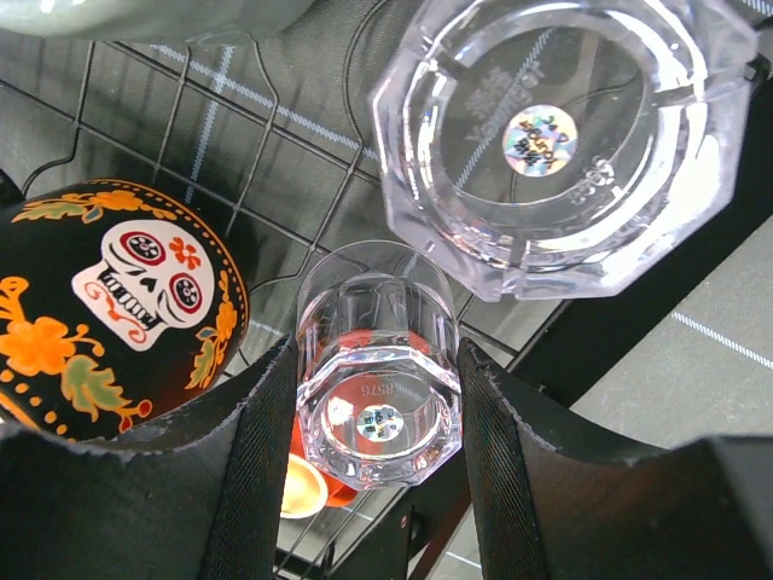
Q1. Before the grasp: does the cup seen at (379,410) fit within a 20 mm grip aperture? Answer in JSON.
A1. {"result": false}

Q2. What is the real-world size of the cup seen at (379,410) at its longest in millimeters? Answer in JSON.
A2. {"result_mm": 86}

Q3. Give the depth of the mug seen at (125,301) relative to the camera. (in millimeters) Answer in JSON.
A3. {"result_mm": 142}

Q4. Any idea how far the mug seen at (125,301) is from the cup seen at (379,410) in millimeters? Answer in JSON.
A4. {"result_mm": 84}

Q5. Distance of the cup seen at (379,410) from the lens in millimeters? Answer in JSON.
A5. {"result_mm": 134}

